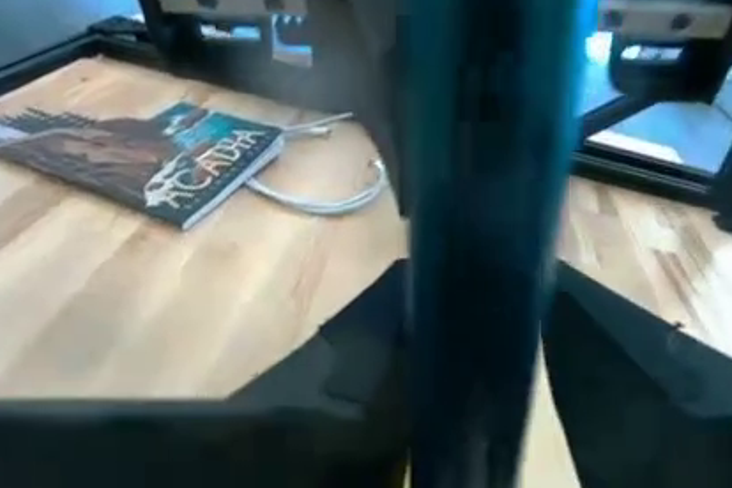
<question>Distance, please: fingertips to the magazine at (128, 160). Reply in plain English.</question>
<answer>42.1 cm.</answer>
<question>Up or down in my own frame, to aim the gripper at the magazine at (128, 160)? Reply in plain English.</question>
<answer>Move the gripper down.</answer>
